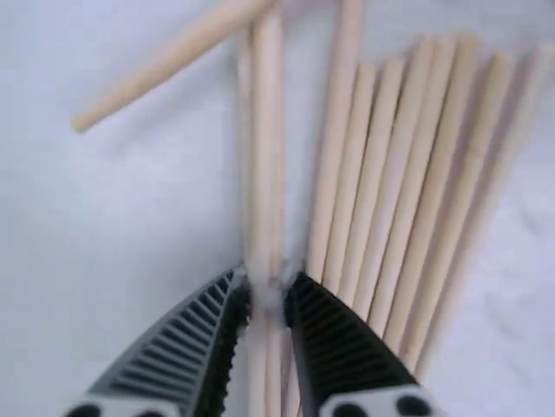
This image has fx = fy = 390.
Operator: depth of pixel (447,201)
Robot: Around 0.116 meters.
Operator: Tell me how far into the scene pixel (35,294) sits, measured from the camera.
Robot: Around 0.125 meters.
Operator: Work out which of pixel (120,334) and pixel (290,56) is closer to the camera.
Robot: Pixel (290,56).
